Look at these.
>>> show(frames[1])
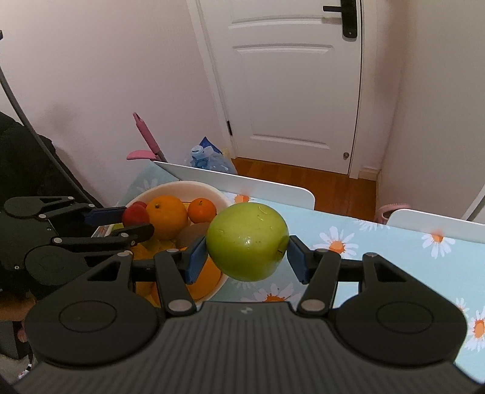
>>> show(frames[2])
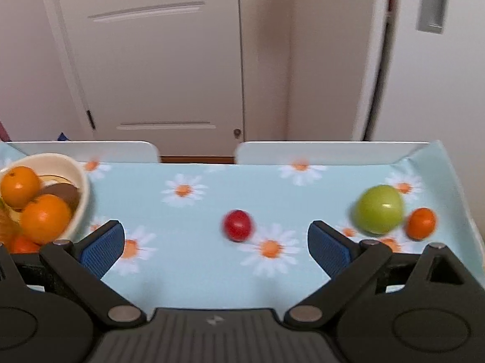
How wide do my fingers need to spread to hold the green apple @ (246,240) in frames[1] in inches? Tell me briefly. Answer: Roughly 1.8in.
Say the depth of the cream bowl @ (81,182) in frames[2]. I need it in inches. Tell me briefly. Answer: The depth is 14.4in.
